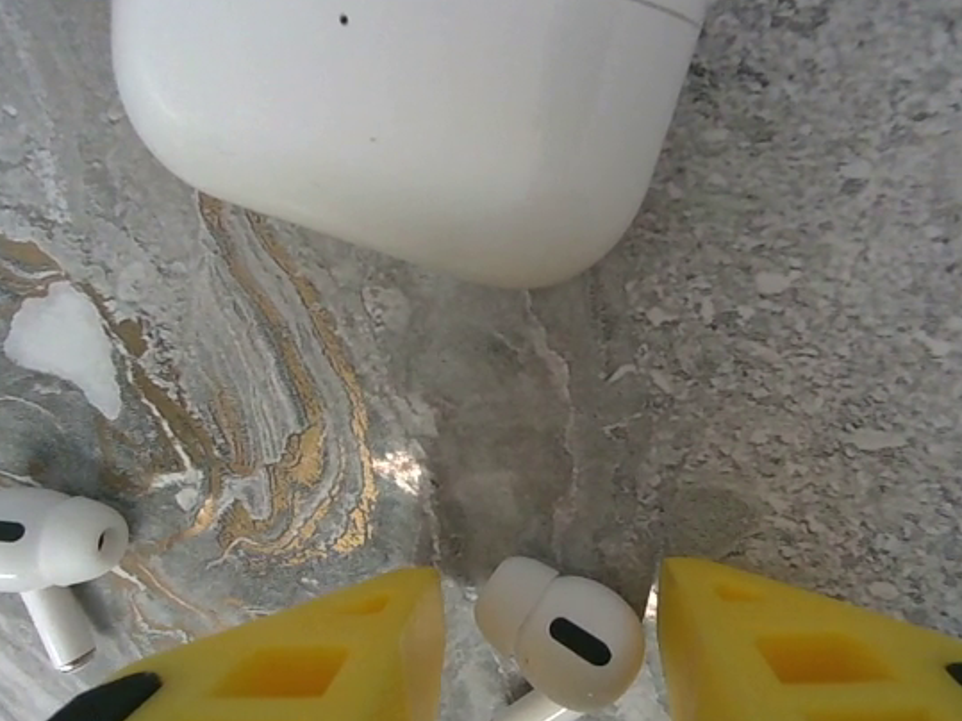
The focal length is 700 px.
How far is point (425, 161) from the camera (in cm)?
6.6
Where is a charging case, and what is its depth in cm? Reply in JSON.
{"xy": [436, 84], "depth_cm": 6.3}
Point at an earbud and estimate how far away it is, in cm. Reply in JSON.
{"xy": [38, 543], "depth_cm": 10.2}
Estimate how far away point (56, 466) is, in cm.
11.2
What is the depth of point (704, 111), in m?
0.078
